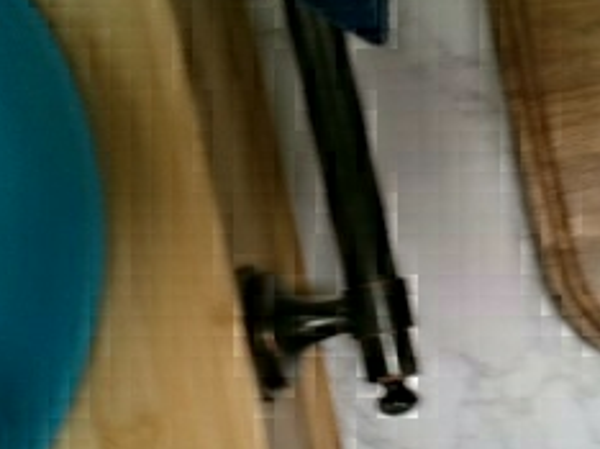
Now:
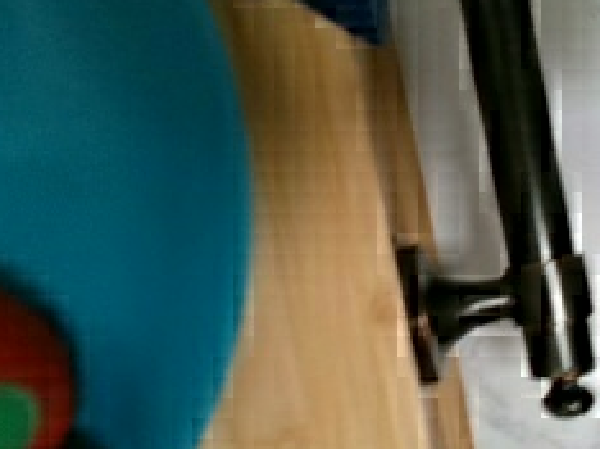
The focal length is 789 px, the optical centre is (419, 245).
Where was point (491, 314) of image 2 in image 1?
[331, 329]
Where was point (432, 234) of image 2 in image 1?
[305, 277]
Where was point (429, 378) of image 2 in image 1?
[276, 383]
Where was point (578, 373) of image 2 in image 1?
[402, 375]
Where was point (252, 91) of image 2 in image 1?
[121, 144]
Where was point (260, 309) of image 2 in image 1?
[123, 317]
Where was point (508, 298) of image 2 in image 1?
[345, 317]
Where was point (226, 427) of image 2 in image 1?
[92, 412]
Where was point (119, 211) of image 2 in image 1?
[8, 239]
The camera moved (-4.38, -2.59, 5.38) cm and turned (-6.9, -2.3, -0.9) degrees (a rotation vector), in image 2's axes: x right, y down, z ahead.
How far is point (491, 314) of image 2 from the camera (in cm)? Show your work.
In image 1: (331, 329)
Lens distortion: small
With the camera's turn undone = (331, 329) rotated by (6.9, 2.3, 0.9) degrees = (363, 232)
Disparity in x = 363 − 491 = -128 px
Pixels from centre = 363 − 419 = -56 px
Depth = (focal length × move right − pixels from centre × move ahead) ÷ disparity = (789 × (-4.38) − (-56) × 5.38) ÷ (-128) = (-3455.82 − (-301.28)) ÷ (-128) = -3154.54 ÷ (-128) = 24.6 cm
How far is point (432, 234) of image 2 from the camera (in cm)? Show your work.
In image 1: (305, 277)
Lens distortion: small
With the camera's turn undone = (305, 277) rotated by (6.9, 2.3, 0.9) degrees = (337, 180)
Disparity in x = 337 − 432 = -95 px
Pixels from centre = 337 − 419 = -82 px
Depth = (focal length × move right − pixels from centre × move ahead) ÷ disparity = (789 × (-4.38) − (-82) × 5.38) ÷ (-95) = (-3455.82 − (-441.16)) ÷ (-95) = -3014.66 ÷ (-95) = 31.7 cm
